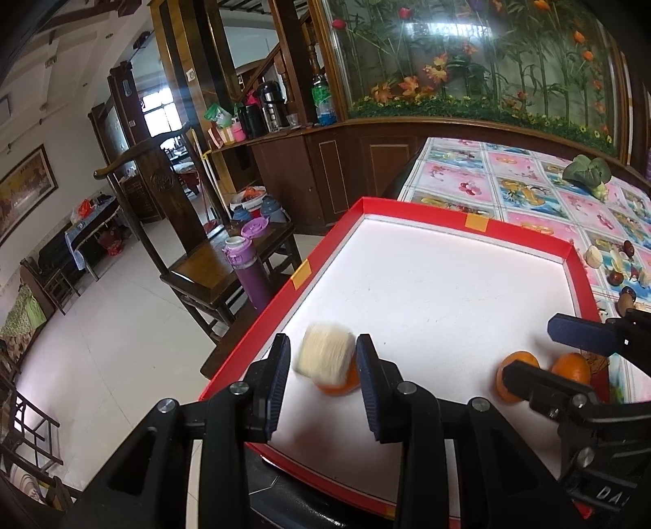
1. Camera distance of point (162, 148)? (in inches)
29.5in
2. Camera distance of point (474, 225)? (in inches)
9.1in
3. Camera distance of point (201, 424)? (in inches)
2.5in
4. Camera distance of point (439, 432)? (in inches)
2.2in
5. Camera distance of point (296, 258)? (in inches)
38.9in
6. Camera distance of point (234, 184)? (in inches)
74.2in
